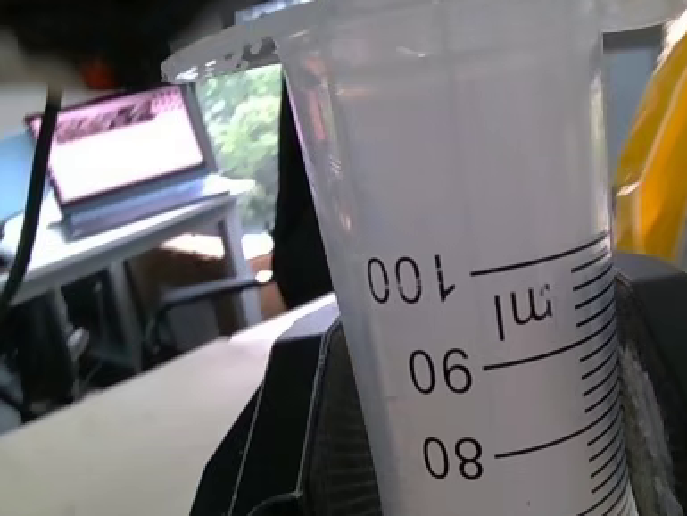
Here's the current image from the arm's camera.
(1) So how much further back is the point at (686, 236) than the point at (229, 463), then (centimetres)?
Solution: 28.2 cm
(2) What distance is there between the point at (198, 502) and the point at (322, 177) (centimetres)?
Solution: 3.6 cm
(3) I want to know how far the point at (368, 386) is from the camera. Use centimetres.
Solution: 8.2 cm
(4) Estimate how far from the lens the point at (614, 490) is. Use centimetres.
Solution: 8.2 cm
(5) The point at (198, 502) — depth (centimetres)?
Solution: 6.6 cm
